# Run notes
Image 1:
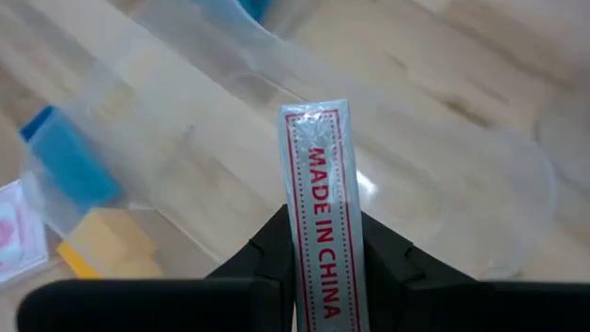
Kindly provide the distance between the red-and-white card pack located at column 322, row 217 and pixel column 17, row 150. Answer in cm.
29.1 cm
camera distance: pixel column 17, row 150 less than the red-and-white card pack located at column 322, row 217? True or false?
false
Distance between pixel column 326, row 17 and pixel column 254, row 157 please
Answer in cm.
11.9 cm
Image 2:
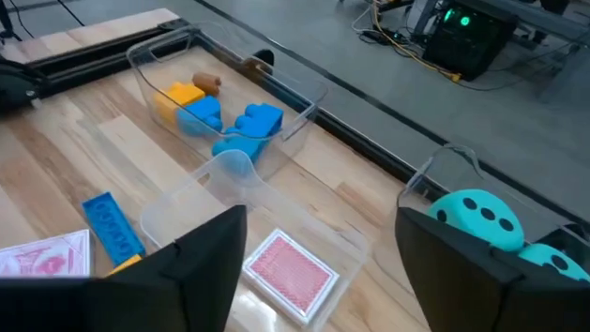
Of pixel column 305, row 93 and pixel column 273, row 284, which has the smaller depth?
pixel column 273, row 284
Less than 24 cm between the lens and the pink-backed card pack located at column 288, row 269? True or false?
false
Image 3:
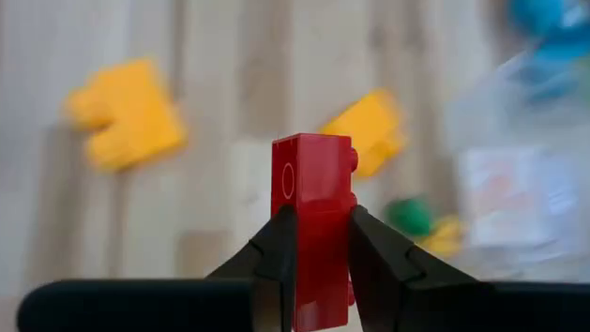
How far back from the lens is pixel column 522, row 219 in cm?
28.2 cm
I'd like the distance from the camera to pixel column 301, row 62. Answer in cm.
27.7 cm
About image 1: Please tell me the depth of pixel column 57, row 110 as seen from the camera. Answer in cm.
23.9 cm
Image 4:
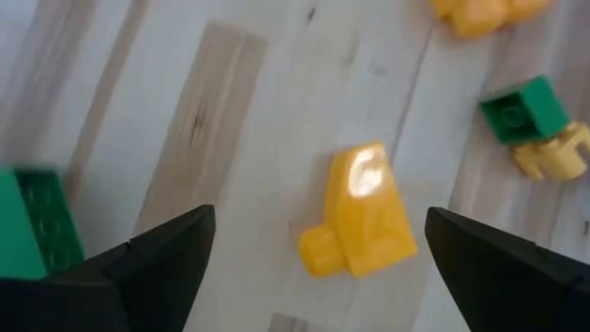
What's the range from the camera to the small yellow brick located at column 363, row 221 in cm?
15.8 cm
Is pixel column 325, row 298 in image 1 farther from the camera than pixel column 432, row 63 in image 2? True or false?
false
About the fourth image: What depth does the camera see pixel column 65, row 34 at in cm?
16.5 cm
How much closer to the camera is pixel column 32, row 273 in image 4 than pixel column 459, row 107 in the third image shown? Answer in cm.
20.2 cm
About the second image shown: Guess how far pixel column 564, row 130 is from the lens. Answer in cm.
230.1 cm
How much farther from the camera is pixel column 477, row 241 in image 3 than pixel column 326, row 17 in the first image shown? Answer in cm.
5.8 cm
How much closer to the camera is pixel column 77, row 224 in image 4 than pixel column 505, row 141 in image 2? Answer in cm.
193.3 cm
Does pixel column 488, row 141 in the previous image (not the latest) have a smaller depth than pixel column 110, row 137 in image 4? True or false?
false
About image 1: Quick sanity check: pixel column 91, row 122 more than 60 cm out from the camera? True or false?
false
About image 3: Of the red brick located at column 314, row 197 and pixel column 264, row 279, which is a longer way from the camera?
the red brick located at column 314, row 197
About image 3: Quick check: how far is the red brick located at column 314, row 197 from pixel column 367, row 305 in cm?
3.4 cm
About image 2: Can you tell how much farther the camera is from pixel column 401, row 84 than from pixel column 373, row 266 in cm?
200.1 cm
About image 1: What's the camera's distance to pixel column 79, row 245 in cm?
18.7 cm
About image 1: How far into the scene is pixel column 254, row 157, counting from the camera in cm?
21.3 cm
